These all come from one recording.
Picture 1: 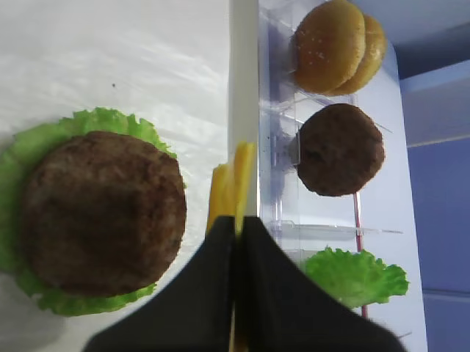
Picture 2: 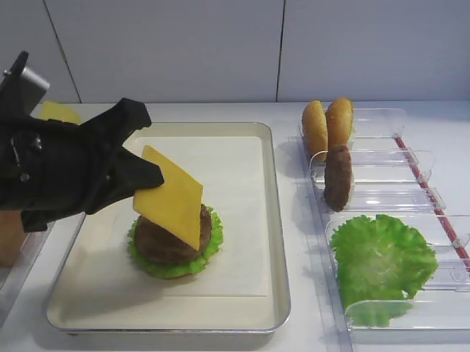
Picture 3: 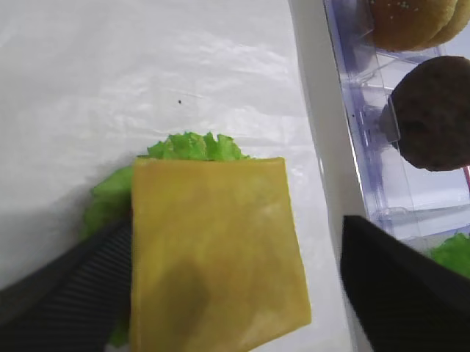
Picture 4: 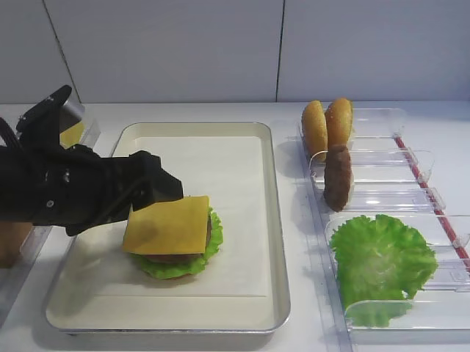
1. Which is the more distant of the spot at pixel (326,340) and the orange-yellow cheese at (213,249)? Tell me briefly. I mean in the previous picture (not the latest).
I'd go with the spot at pixel (326,340).
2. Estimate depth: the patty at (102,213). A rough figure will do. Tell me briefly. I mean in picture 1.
Looks like 18cm.
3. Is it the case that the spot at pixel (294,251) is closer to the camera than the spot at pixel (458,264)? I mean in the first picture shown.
yes
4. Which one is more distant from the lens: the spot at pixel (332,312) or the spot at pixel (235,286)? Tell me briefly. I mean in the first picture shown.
The spot at pixel (235,286) sits farther back.
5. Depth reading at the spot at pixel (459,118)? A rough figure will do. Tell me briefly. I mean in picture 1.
80cm, roughly.
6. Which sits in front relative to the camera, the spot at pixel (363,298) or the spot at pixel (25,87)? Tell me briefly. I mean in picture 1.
The spot at pixel (25,87) sits closer.
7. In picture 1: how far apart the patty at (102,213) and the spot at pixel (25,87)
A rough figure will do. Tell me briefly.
Roughly 9cm in a straight line.
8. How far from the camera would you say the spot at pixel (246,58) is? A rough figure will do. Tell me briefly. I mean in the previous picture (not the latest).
The camera is 26cm from the spot at pixel (246,58).
